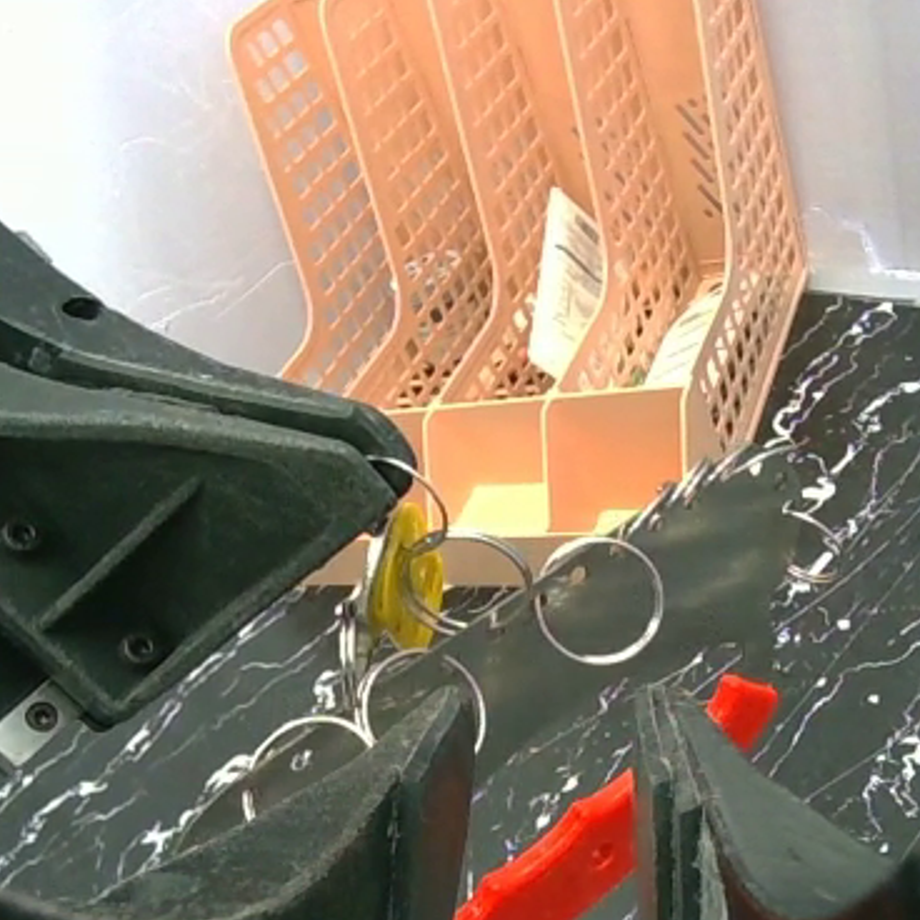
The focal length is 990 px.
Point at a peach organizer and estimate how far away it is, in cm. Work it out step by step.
Location: (421, 108)
Opposite edges: (305, 292), (796, 209)
Apparent size = sqrt((796 - 305)^2 + (292 - 209)^2) = 498 px
Real size: about 34.9 cm
Distance = focal length * real size / apparent size = 990 * 34.9 / 498 = 69.4 cm
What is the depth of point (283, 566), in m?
0.171
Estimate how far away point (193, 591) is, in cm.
18.3
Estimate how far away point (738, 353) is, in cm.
59.5
